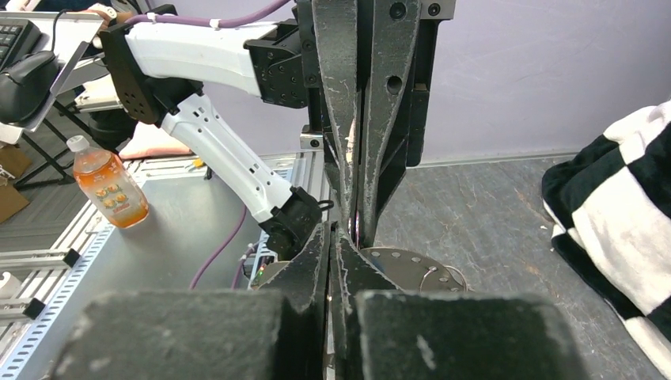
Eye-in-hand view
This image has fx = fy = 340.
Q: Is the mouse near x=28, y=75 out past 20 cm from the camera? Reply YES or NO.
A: YES
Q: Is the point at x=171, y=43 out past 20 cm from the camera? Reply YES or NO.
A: YES
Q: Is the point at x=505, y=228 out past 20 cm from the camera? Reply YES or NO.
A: YES
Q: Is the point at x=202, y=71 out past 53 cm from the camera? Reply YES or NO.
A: NO
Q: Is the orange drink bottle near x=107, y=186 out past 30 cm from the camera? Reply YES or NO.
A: YES
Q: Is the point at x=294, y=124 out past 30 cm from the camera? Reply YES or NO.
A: YES
